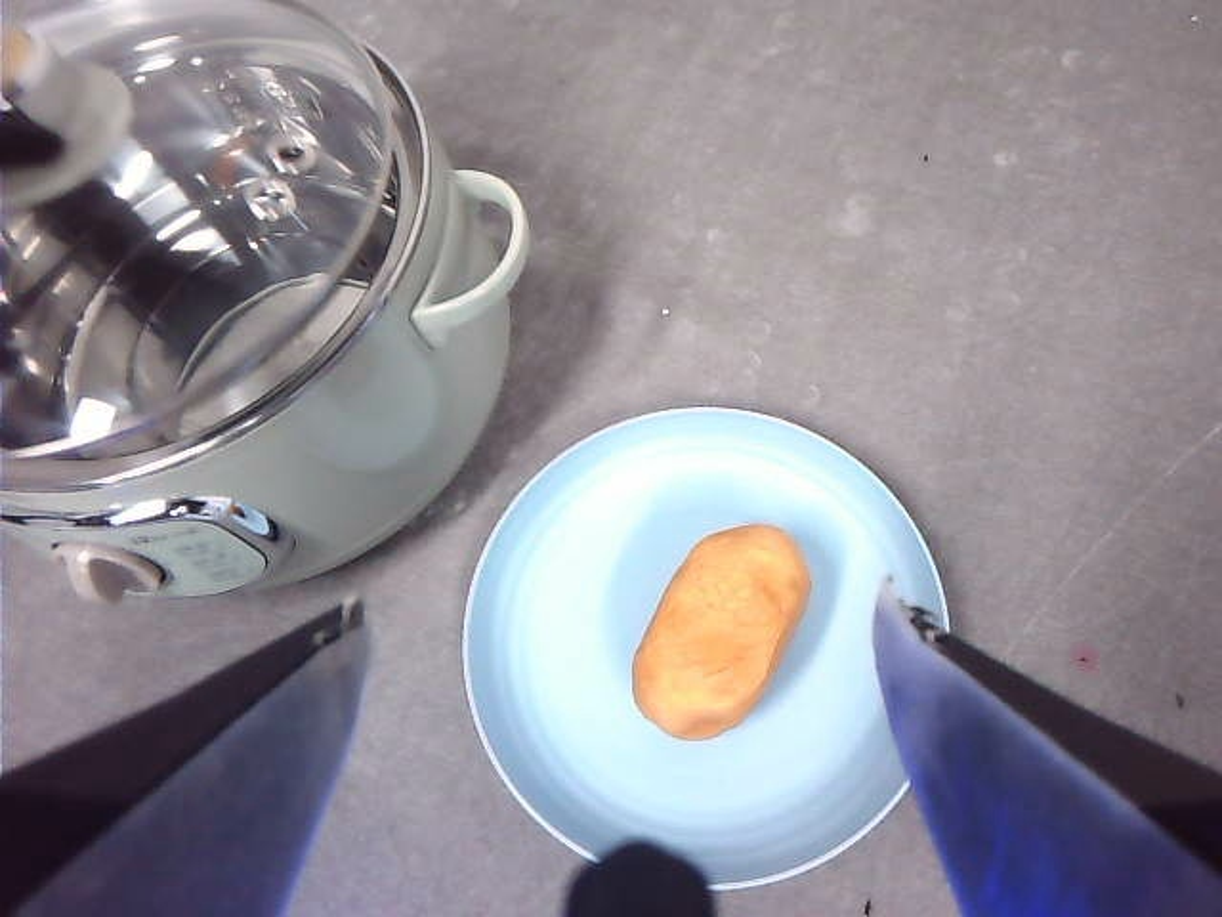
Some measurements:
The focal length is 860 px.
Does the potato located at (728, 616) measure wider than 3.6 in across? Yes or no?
No
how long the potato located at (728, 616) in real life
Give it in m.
I'd say 0.090 m.
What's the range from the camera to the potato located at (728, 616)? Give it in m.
Maybe 0.322 m.
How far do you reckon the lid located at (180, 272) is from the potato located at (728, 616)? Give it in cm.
I get 33.1 cm.
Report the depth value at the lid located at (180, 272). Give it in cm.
Approximately 44.3 cm.
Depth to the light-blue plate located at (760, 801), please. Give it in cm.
34.2 cm from the camera.
